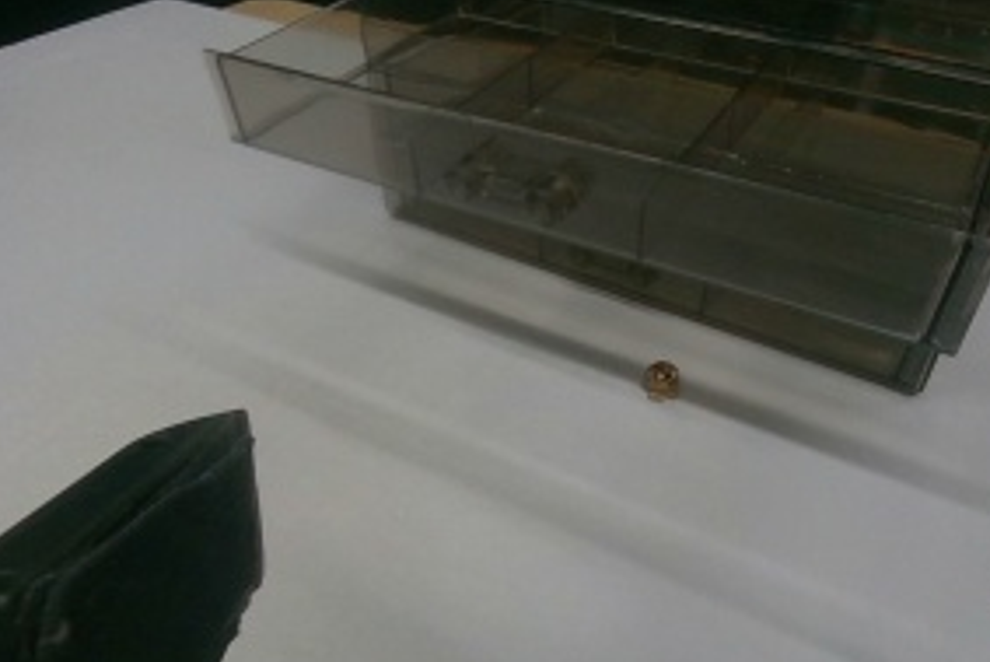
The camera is 7.1in above the table.
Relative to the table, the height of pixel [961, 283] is 3.4in.
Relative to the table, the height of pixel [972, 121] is 3.6in.
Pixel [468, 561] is 0.0in above the table.
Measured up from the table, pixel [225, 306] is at 0.0in.
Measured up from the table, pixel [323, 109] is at 3.5in.
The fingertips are 3.9in off the table.
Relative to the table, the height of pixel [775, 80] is 3.6in.
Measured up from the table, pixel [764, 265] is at 3.1in.
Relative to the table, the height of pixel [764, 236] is 3.4in.
